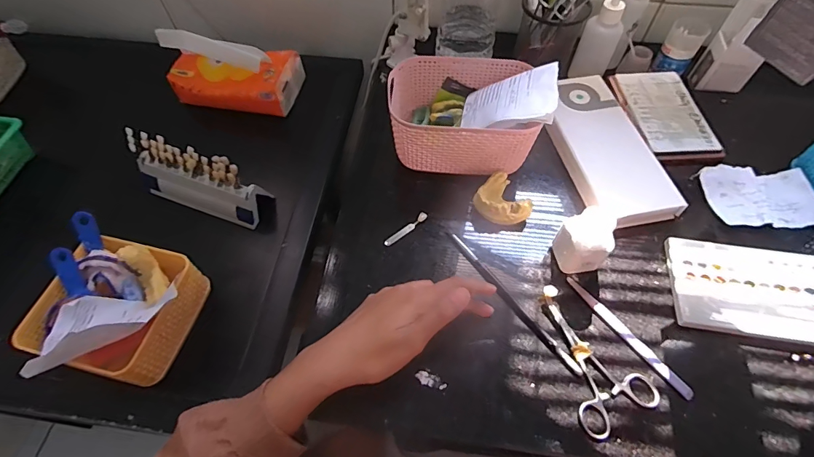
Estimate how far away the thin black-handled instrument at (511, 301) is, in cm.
40.3
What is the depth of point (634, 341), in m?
0.381
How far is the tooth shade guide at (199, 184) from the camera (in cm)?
52.8
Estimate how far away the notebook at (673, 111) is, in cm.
53.0
